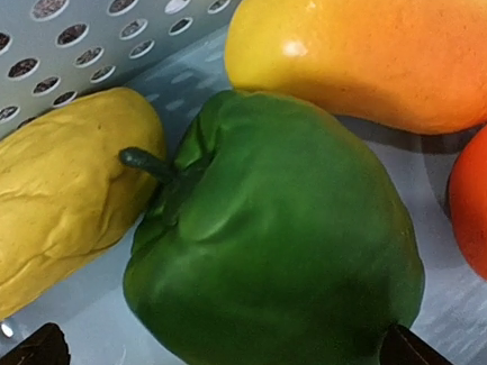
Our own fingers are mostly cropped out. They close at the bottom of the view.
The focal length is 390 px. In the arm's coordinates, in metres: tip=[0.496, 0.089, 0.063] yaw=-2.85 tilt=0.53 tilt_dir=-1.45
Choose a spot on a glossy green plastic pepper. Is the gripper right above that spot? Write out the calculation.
Glossy green plastic pepper: at (274, 265)
Going straight down, the gripper lands at: (224, 352)
Offset right in the picture ≈ 0.009 m
Offset up in the picture ≈ 0.027 m
Picture right, in the arm's axes = (cos(yaw), sin(yaw)) = (cos(-2.85), sin(-2.85)) = (-0.958, -0.287)
Picture up, in the arm's axes = (-sin(yaw), cos(yaw)) = (0.287, -0.958)
Move = offset right · picture right + offset up · picture up = 0.009 · (-0.958, -0.287) + 0.027 · (0.287, -0.958) = (-0.001, -0.028) m
Goal = tip + move = (0.496, 0.089) + (-0.001, -0.028) = (0.495, 0.061) m
Distance to move = √((-0.001)² + (-0.028)²) = 0.028 m
Lined up (within 0.02 m)? 0.028 ≥ 0.02, so no
